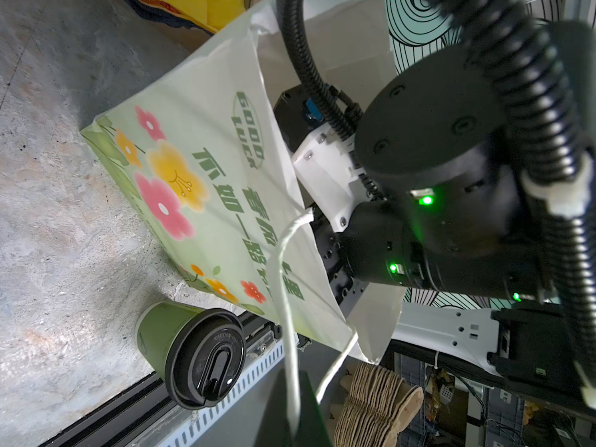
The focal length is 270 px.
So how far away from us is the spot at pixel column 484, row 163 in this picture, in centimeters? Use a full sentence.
The spot at pixel column 484, row 163 appears at a camera distance of 9 cm.
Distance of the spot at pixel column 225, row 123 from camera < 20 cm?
Yes.
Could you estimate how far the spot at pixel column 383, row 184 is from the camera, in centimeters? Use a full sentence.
Along the camera's viewing axis, the spot at pixel column 383, row 184 is 10 cm out.
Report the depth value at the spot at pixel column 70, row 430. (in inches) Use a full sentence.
In camera coordinates, the spot at pixel column 70, row 430 has a depth of 10 in.
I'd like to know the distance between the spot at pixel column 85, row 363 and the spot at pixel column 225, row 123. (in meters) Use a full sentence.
Taking depth into account, the spot at pixel column 85, row 363 and the spot at pixel column 225, row 123 are 0.29 m apart.
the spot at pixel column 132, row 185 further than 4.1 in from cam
Yes.
